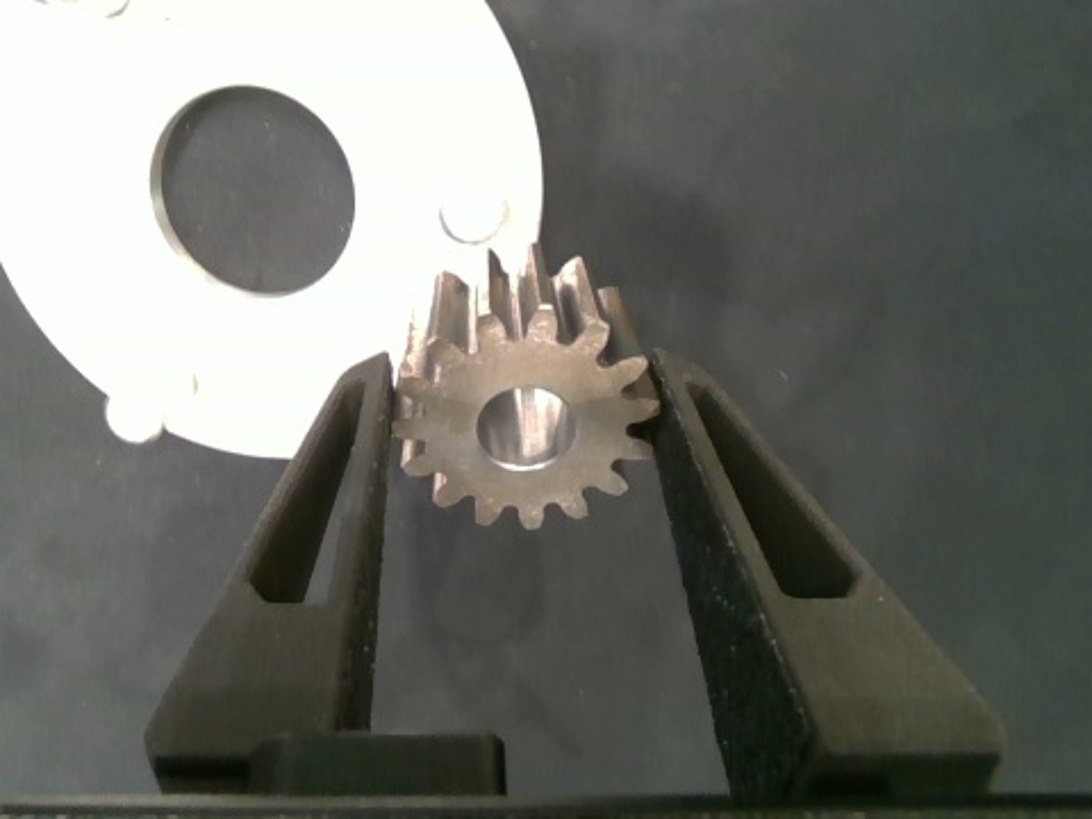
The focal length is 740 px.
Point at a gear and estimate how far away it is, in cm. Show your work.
Position in the image: (522, 406)
Edges: (488, 278), (548, 504)
Span in the image = sqrt((548 - 488)^2 + (504 - 278)^2) = 234 px
Actual span: about 3.7 cm
Distance = focal length * actual span / span in the image = 740 * 3.7 / 234 = 11.7 cm
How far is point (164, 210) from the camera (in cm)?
18.6
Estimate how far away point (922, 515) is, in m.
0.21
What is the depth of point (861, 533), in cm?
21.0
